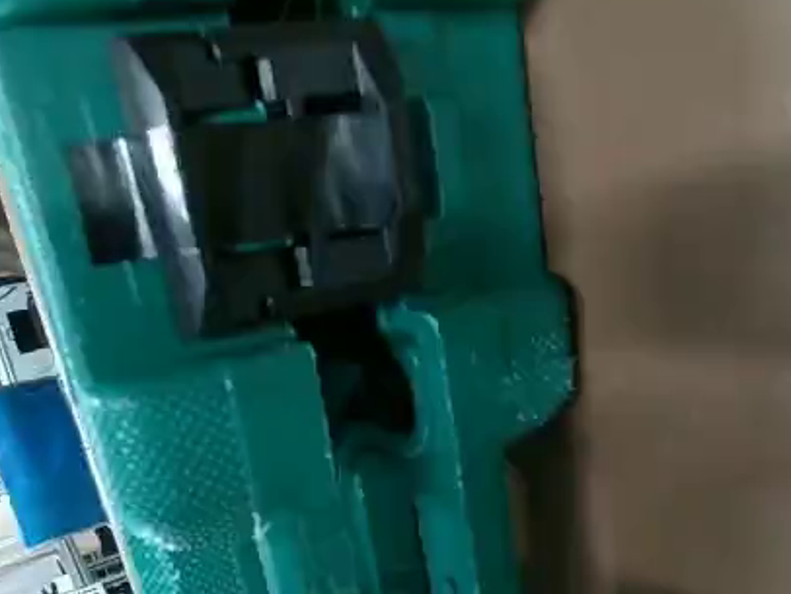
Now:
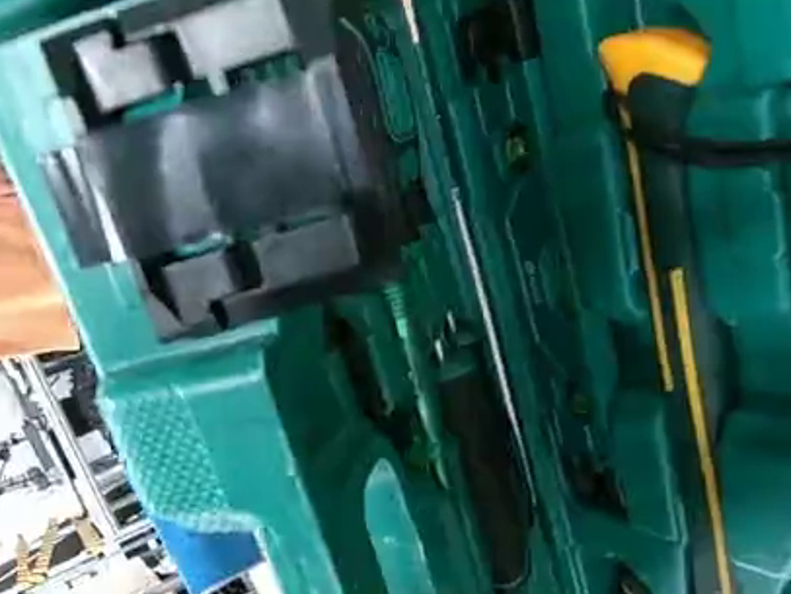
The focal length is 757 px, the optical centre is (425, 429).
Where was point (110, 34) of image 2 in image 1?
moved
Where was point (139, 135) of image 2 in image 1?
moved
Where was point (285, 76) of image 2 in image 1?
moved
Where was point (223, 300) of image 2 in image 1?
moved
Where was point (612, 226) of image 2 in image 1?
hidden
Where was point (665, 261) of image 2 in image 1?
hidden
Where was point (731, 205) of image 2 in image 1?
hidden
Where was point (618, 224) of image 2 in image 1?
hidden
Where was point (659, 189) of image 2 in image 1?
hidden
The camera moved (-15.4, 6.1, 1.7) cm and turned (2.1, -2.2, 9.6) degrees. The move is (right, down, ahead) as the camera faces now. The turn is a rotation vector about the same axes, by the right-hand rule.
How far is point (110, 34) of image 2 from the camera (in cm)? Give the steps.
Same point in image 1: it moved, so can't triangulate
Depth ≈ 8.8 cm
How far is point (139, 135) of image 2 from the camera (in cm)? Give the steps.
Same point in image 1: it moved, so can't triangulate
Depth ≈ 9.1 cm
